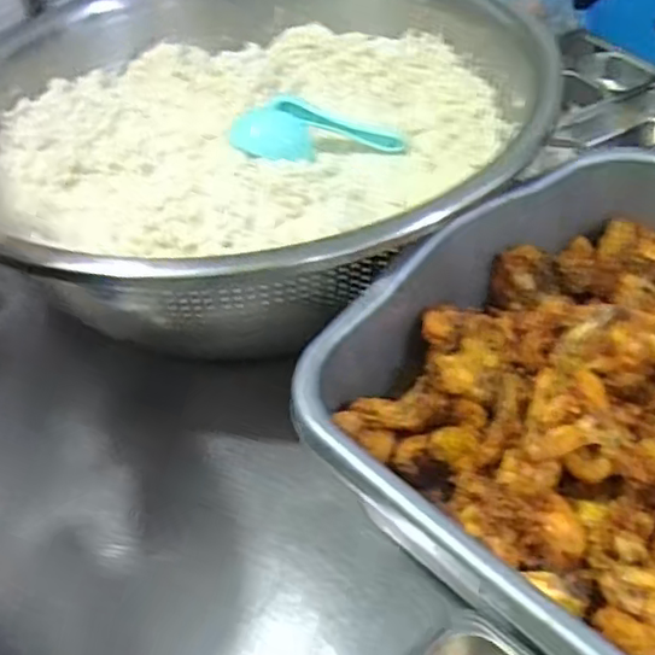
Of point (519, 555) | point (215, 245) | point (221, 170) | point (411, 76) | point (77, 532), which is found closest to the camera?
point (519, 555)

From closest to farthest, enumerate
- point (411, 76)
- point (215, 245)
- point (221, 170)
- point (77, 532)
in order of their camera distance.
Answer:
point (77, 532) < point (215, 245) < point (221, 170) < point (411, 76)

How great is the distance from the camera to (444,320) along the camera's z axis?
2.055 feet

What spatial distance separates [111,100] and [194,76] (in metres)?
0.119

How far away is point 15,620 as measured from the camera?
0.761 meters

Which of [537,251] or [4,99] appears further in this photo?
[4,99]

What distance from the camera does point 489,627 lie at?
50.5 centimetres

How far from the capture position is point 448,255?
2.073ft

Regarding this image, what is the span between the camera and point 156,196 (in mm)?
884

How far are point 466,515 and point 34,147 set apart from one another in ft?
2.315

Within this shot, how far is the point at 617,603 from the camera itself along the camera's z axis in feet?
1.430

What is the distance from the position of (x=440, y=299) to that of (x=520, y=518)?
0.224 metres

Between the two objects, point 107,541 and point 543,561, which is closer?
point 543,561

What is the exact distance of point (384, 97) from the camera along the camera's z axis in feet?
3.308

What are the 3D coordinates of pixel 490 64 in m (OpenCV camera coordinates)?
(0.203, -0.328, 0.957)

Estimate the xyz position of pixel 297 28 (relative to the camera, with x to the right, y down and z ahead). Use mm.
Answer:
(-43, -432, 1104)

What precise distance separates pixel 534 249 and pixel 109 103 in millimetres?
618

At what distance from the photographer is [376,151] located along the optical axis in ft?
3.041

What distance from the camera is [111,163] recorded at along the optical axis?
3.096 ft

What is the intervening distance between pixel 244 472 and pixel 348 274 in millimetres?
202

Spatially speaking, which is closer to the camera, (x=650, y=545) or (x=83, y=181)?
(x=650, y=545)

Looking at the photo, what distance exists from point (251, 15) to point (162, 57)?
0.457 ft

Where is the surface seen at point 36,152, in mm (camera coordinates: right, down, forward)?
(-349, -210, 915)
